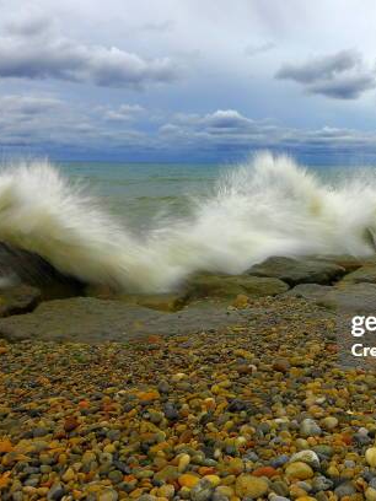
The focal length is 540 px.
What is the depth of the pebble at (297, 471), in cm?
199.6
